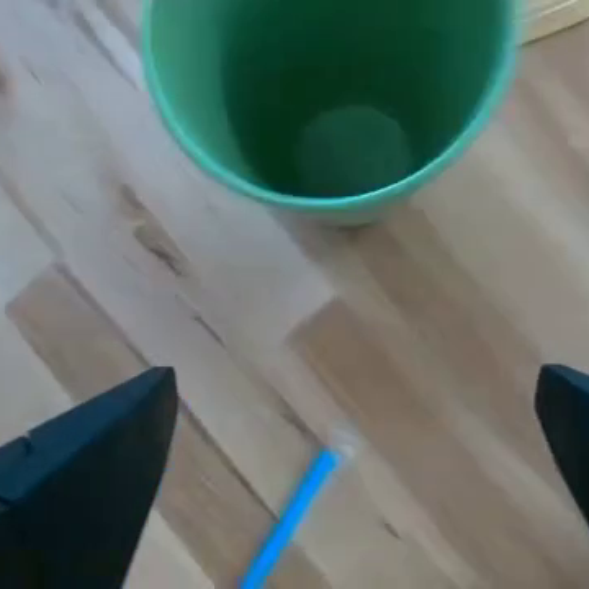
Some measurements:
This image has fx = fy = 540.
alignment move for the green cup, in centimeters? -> The move is 0.6 cm left and 5.6 cm up.
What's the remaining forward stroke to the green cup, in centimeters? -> 13.8 cm in the pointing direction.
